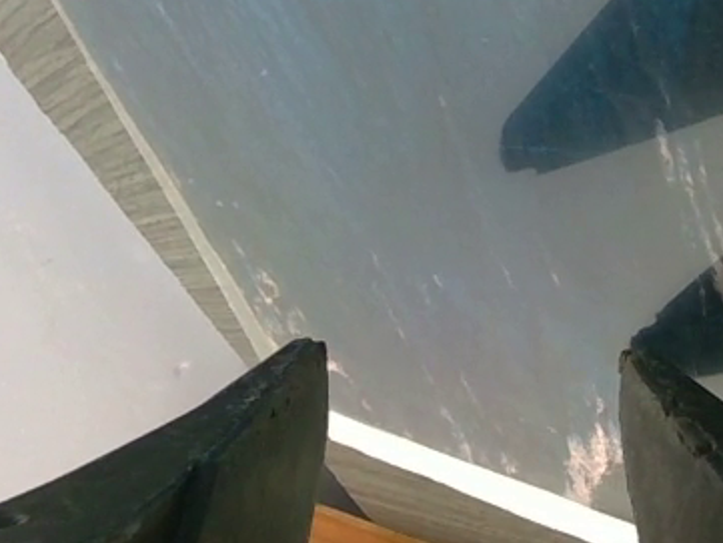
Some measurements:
1. Is the point at (235, 517) further away from the camera than the point at (297, 163)?
no
2. Tell me how far into the scene the point at (421, 421) sits, measured from the camera. Roughly is fine.
9 inches
3. What is the distance between the camera and the point at (257, 405)? Roughly is fine.
4 inches
